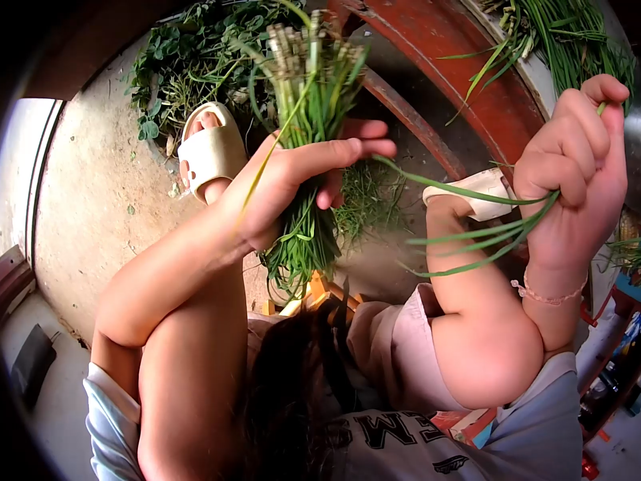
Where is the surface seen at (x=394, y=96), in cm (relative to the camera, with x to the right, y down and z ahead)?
(12.4, -26.5, 38.2)

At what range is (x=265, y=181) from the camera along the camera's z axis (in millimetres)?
141

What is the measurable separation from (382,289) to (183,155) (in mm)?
700

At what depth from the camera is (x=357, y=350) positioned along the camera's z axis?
0.35 meters

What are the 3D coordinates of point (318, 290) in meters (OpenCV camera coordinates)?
(-0.007, 0.118, 0.582)

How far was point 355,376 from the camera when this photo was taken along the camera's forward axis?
336 mm

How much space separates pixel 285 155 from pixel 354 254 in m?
0.65

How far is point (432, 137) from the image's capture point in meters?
0.41

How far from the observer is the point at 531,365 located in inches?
5.90

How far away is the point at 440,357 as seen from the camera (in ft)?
0.76

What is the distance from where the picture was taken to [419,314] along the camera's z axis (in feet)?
0.98

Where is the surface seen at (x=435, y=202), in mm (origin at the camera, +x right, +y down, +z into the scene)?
(268, -92, 534)

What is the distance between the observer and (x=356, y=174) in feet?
2.27

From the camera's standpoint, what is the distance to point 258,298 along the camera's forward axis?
78.8 cm

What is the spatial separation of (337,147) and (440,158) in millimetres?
385
